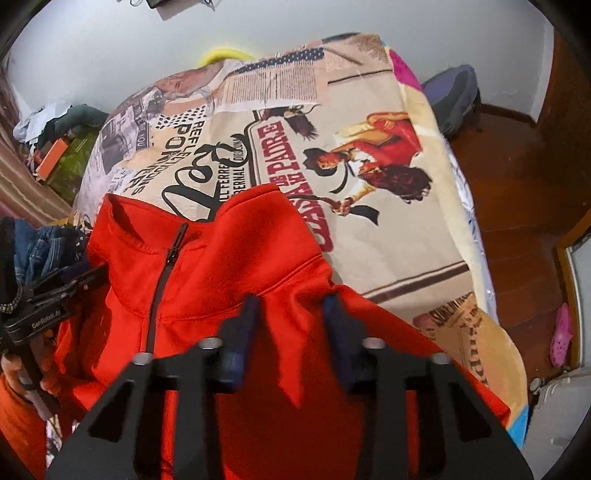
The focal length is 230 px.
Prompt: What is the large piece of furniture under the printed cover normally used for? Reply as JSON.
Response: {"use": "sleeping or resting"}

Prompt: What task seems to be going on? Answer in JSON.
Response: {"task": "handling or folding clothing with grippers"}

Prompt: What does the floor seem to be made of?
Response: The floor seems to be made of dark, glossy wood.

Prompt: How far does the backpack @ x=454, y=96 lie from the point of view of this shot (cm)? Reply in plain English.
Response: Depth: 64.8 cm.

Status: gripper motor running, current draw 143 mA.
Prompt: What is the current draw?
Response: The current draw is 143 mA.

